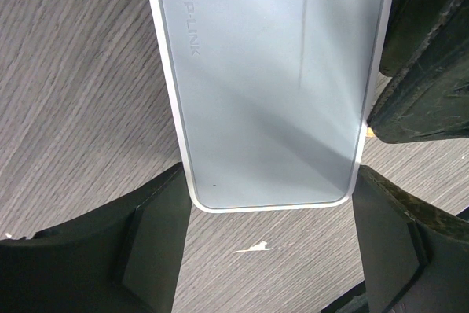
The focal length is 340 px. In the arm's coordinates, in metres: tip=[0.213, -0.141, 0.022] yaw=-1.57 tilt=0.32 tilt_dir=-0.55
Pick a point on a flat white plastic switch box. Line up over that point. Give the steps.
Flat white plastic switch box: at (265, 80)
Going straight down, the gripper lands at: (269, 169)
Gap right in the image ≈ -0.003 m
Gap up in the image ≈ 0.049 m
Image right, in the arm's axes = (cos(yaw), sin(yaw)) = (cos(-1.57), sin(-1.57)) = (0.001, -1.000)
Image up, in the arm's axes = (-sin(yaw), cos(yaw)) = (1.000, 0.001)
Move = gap right × image right + gap up × image up = -0.003 × (0.001, -1.000) + 0.049 × (1.000, 0.001) = (0.049, 0.003) m
Goal = tip + move = (0.213, -0.141) + (0.049, 0.003) = (0.262, -0.138) m
Length of the move = √(0.049² + 0.003²) = 0.049 m
Lined up to begin with (within 0.02 m)? 0.049 ≥ 0.02, so no
